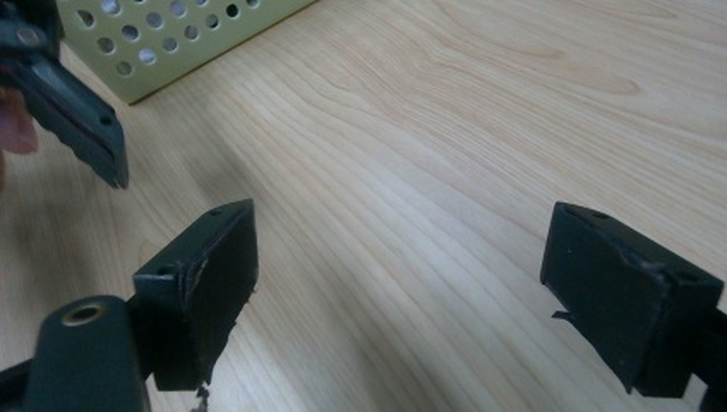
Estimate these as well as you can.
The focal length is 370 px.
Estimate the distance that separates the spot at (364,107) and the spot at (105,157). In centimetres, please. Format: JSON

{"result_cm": 12.4}

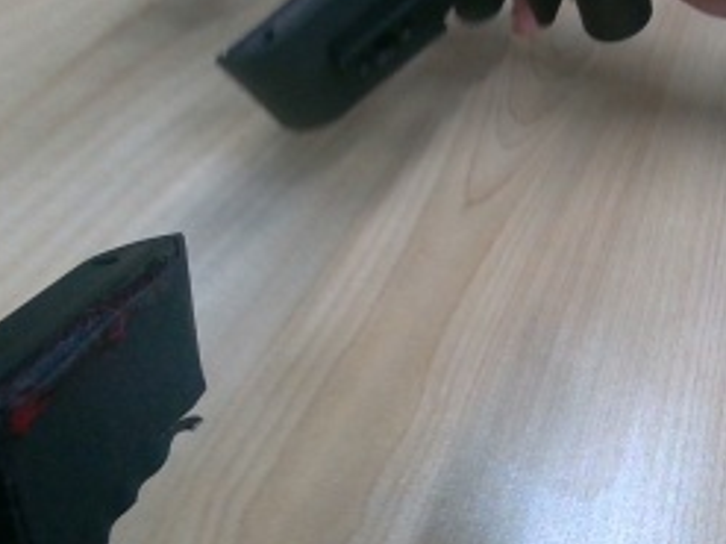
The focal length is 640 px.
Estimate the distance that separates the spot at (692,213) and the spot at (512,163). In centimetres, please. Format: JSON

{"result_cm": 6.4}

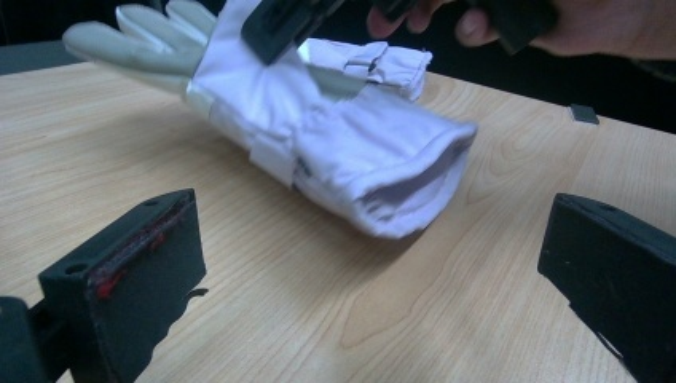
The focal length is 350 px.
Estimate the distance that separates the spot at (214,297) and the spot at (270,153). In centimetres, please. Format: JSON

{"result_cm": 7.4}

